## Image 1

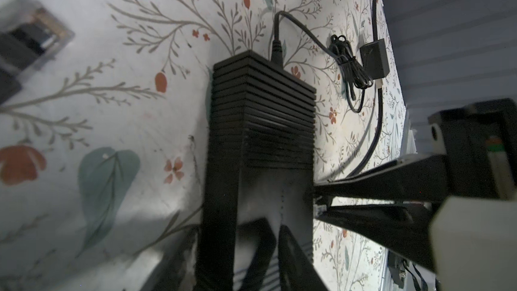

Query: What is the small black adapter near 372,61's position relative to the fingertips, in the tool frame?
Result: right by 20 centimeters, up by 3 centimeters and forward by 23 centimeters
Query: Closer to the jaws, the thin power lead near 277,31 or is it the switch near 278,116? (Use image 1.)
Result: the switch
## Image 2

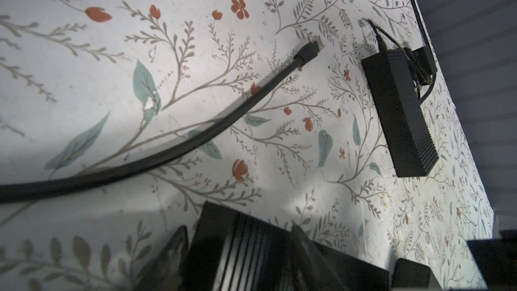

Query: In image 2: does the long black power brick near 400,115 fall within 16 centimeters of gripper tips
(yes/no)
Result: no
